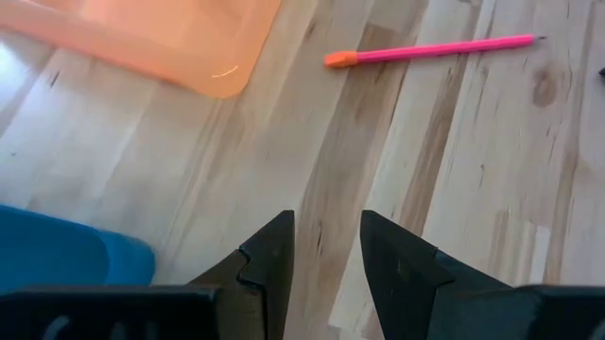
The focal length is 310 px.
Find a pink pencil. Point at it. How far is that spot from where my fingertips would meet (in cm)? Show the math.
Where the fingertips would meet: at (332, 226), depth ≈ 11.0 cm
Pink pencil: at (347, 58), depth ≈ 23.7 cm
Forward = object depth - fingertip depth = 23.7 - 11.0 = 12.7 cm
Right of the fingertips ≈ 2.3 cm
Down from the fingertips ≈ -10.8 cm
Total distance = sqrt(forward^2 + right^2 + down^2) = sqrt(12.7^2 + 2.3^2 + (-10.8)^2) = 16.8 cm
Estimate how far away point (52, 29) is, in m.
0.240
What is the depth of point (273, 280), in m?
0.064
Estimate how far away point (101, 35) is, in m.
0.240
